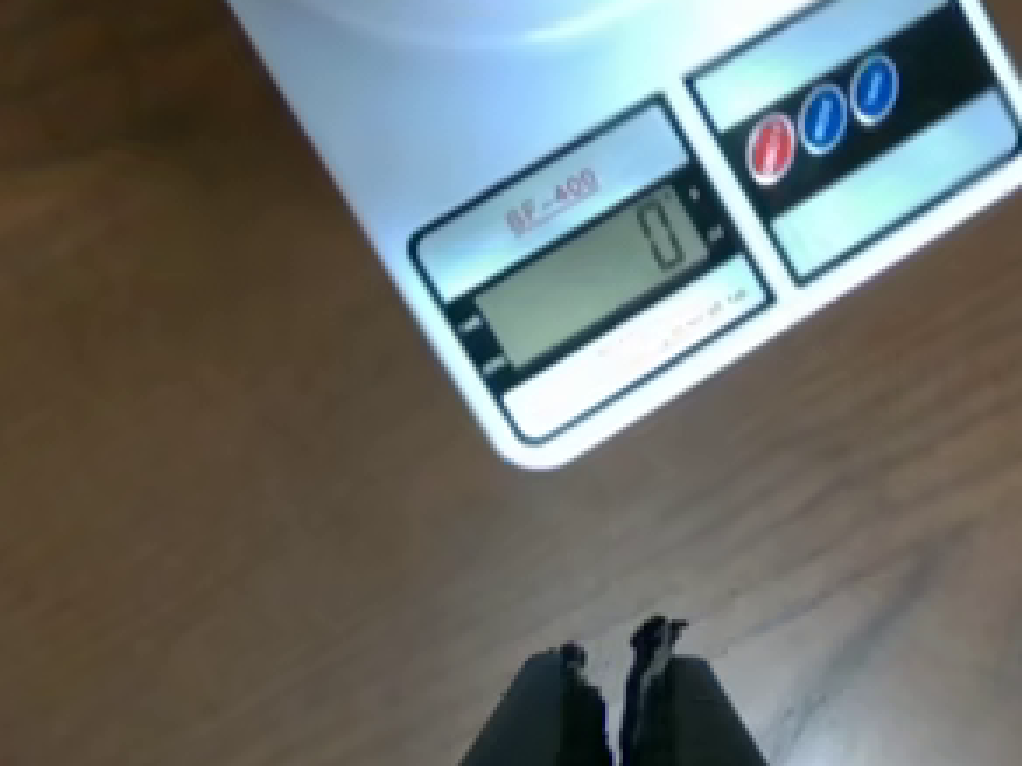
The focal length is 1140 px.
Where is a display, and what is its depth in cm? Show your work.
Pixel: (565, 295)
Edge pixels: (493, 335), (692, 218)
Size in pixels = sqrt((692 - 493)**2 + (335 - 218)**2) = 231 px
Physical size ~ 5.3 cm
Depth = focal length * physical size / size in pixels = 1140 * 5.3 / 231 = 26.2 cm
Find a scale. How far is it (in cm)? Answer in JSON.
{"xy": [659, 138], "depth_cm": 25.9}
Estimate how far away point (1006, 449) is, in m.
0.284
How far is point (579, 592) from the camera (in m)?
0.272
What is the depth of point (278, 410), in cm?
26.8
